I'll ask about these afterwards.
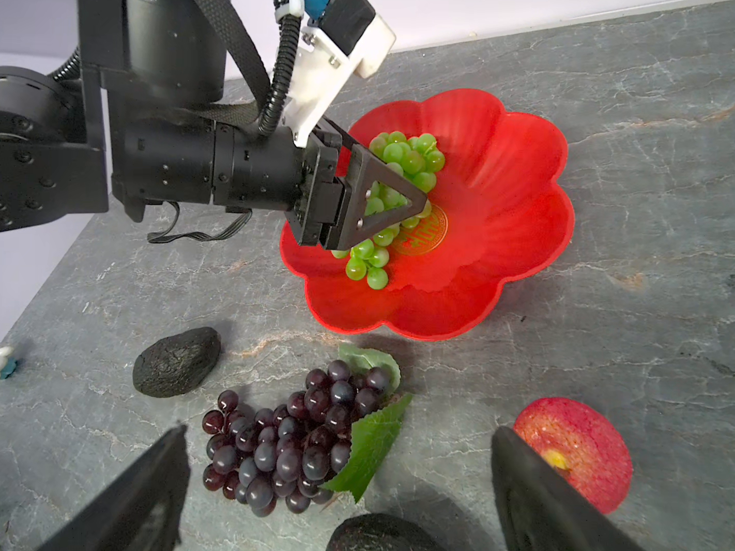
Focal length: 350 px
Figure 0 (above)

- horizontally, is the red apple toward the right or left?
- right
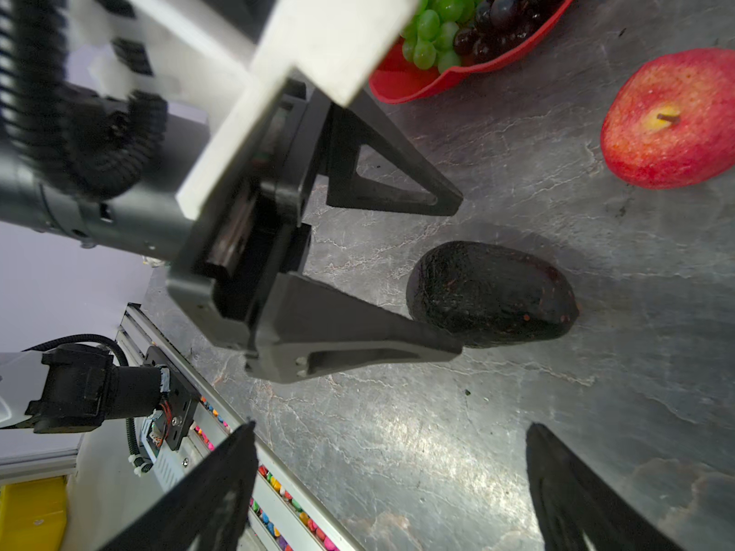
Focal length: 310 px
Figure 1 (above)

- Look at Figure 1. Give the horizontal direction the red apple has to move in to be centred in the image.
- left
